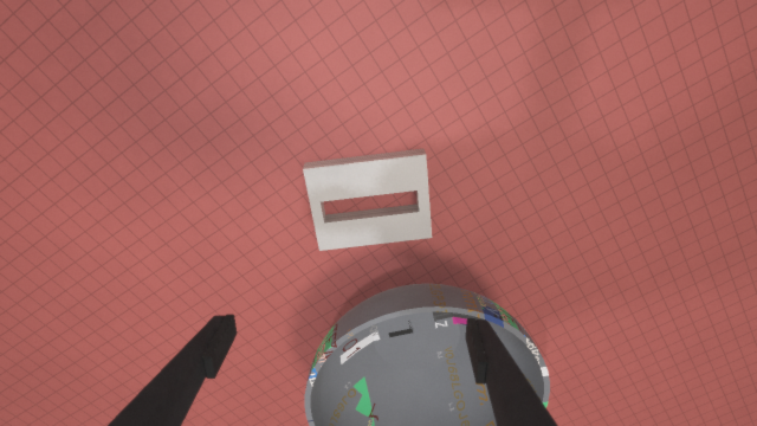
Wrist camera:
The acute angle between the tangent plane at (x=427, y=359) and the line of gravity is 90°.
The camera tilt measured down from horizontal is 64°.
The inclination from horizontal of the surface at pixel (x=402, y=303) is 87°.
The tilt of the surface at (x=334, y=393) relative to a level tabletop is 59°.
